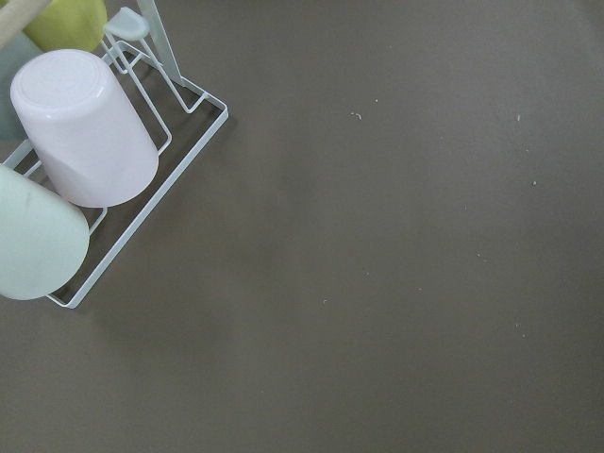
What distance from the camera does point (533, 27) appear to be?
18.87 inches

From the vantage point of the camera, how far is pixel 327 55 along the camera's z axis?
0.45m

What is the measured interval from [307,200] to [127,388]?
22.0cm

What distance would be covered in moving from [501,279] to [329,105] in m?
0.23

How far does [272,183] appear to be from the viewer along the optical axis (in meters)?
0.41

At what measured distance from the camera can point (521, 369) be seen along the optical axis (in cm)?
37.9

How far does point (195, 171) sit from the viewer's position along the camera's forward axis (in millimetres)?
410

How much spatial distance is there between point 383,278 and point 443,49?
0.26 metres

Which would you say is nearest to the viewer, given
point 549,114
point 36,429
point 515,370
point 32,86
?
point 32,86

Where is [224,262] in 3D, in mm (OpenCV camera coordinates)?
(-69, 30, 388)

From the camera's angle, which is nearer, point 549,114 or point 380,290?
point 380,290

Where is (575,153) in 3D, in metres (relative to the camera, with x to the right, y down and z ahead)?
(0.274, -0.076, 0.440)

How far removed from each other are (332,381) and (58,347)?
229mm

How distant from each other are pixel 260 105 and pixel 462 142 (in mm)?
203

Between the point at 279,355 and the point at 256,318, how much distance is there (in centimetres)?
3.7

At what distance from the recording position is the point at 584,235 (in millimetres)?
417

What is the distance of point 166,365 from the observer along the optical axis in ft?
1.19

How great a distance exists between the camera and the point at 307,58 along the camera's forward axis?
17.73 inches

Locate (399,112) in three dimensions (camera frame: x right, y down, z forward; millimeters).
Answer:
(97, -117, 440)

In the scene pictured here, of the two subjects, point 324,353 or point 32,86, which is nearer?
point 32,86

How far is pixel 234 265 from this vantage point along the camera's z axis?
1.274ft

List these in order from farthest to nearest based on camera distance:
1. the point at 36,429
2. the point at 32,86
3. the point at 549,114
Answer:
the point at 549,114 → the point at 36,429 → the point at 32,86
